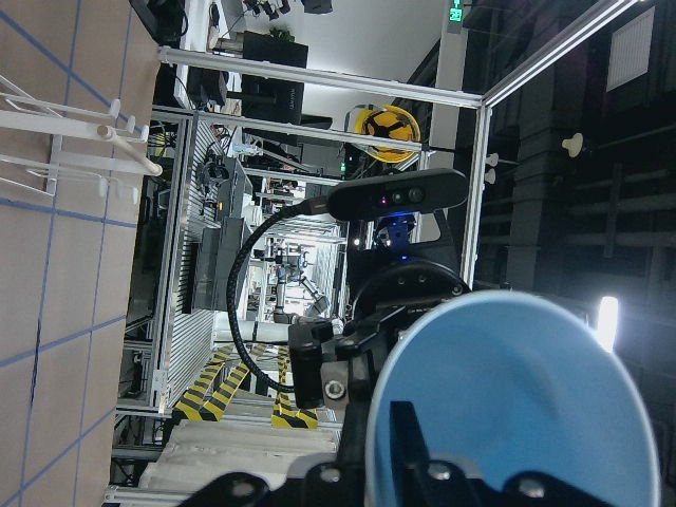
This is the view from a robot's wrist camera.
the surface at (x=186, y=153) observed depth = 69.3 inches.
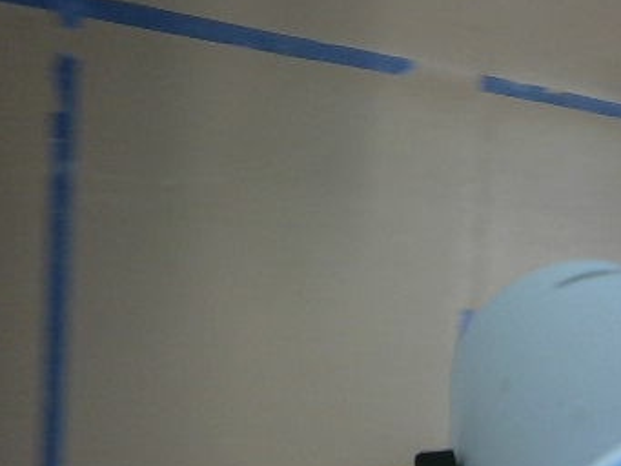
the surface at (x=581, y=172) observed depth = 23.4 inches.
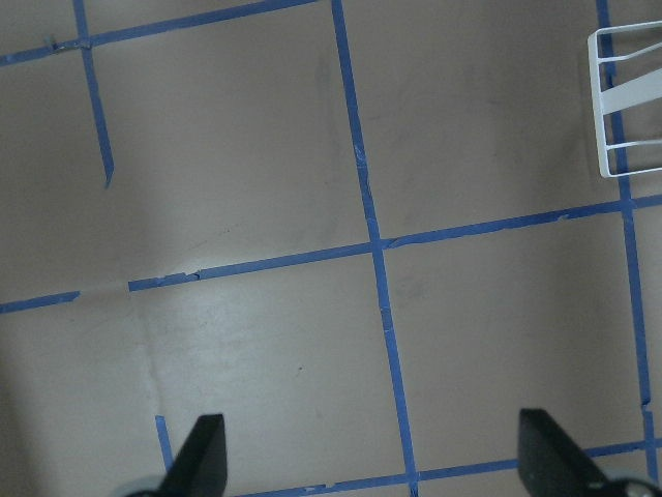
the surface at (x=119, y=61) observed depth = 18.2 inches.
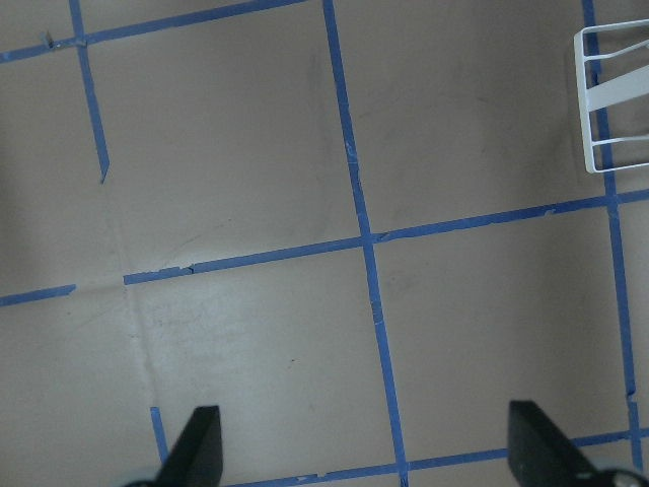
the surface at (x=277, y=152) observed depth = 18.2 inches.
